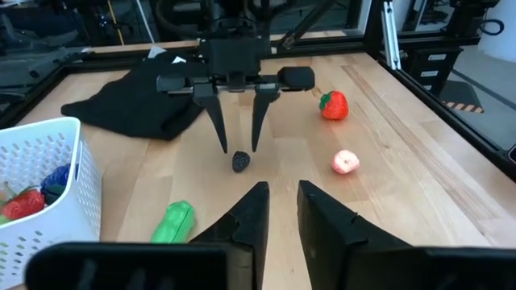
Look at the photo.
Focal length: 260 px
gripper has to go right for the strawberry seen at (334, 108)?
yes
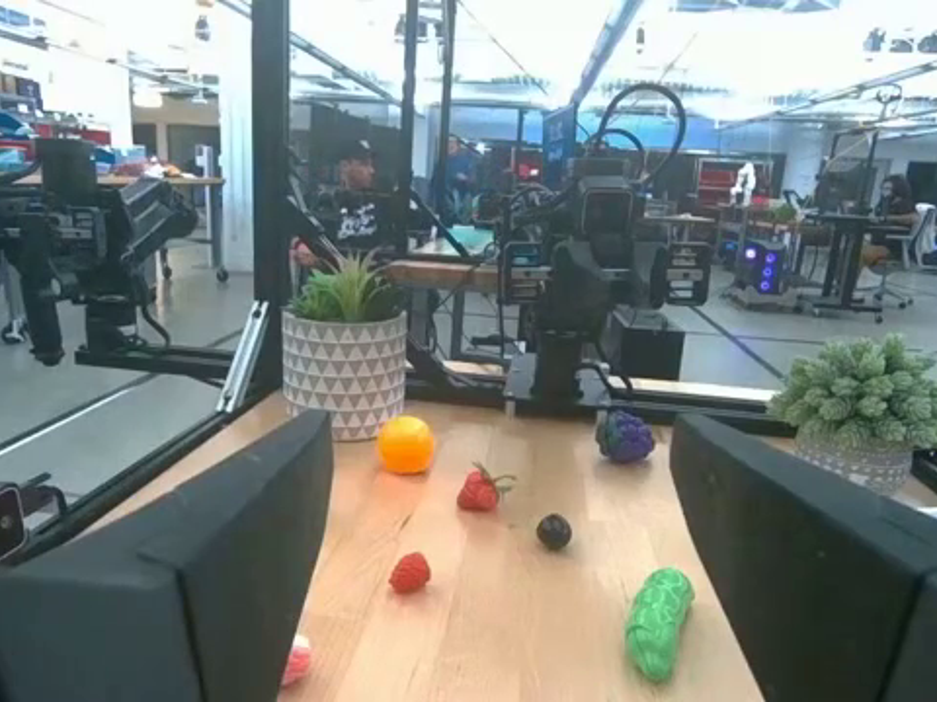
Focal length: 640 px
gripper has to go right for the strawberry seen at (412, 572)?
no
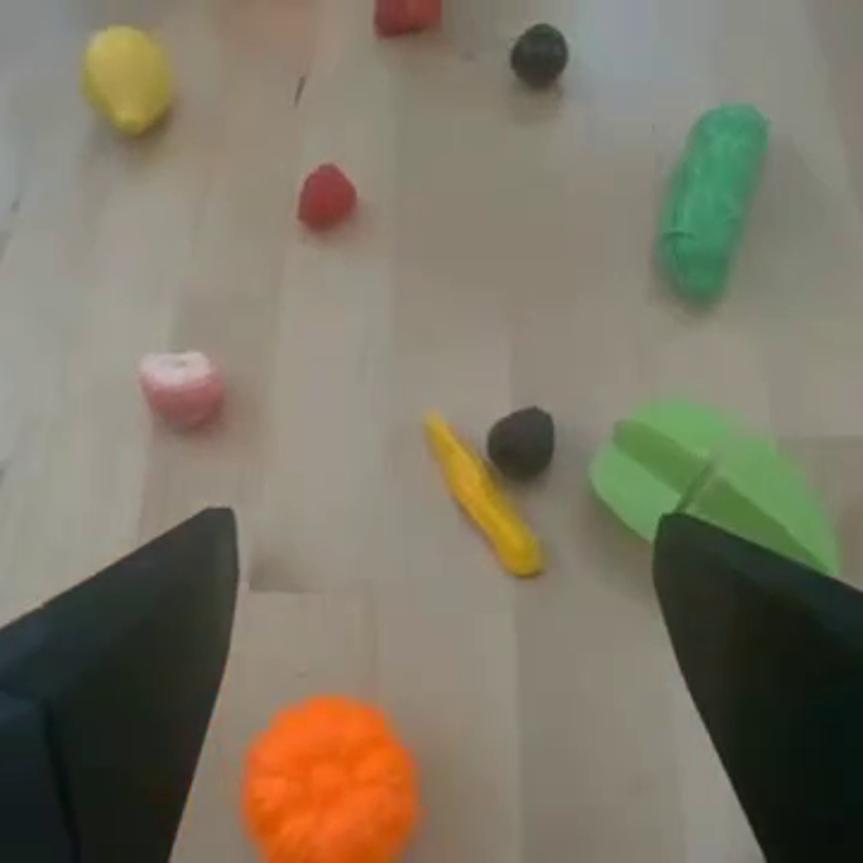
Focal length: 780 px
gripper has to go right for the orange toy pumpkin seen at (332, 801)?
no
